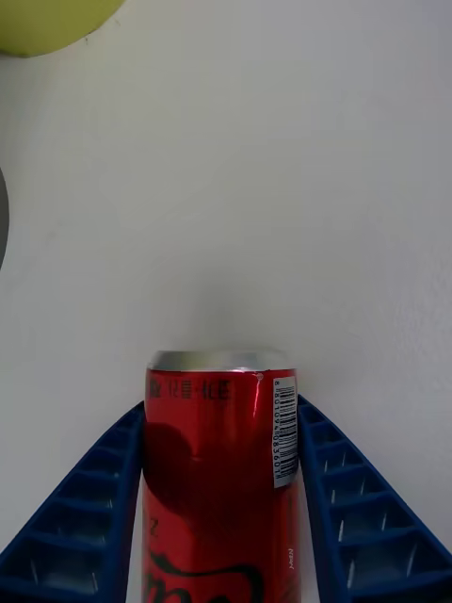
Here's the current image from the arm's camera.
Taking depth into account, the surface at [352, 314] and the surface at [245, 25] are 148 millimetres apart.
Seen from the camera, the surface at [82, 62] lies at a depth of 210 millimetres.
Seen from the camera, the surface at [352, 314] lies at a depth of 145 millimetres.
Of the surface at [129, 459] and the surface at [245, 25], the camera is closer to the surface at [129, 459].
